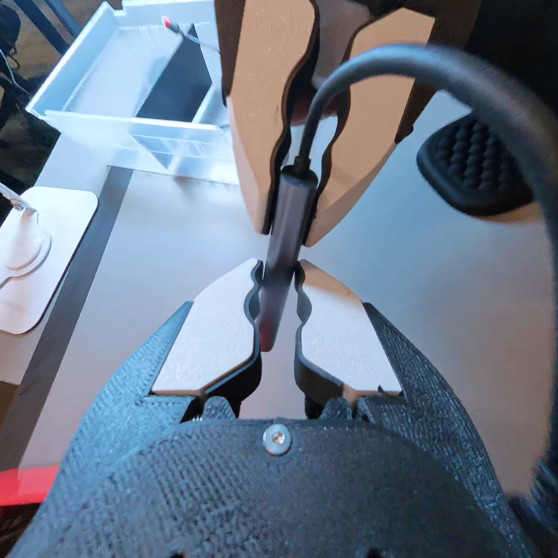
Along the camera's viewing axis, the spot at pixel [39, 267] is 344 mm out.
Out of the spot at pixel [154, 339] and the spot at pixel [197, 109], closest to the camera is the spot at pixel [154, 339].
Ranking the spot at pixel [556, 291] and the spot at pixel [281, 129] by depth, the farther comes out as the spot at pixel [556, 291].
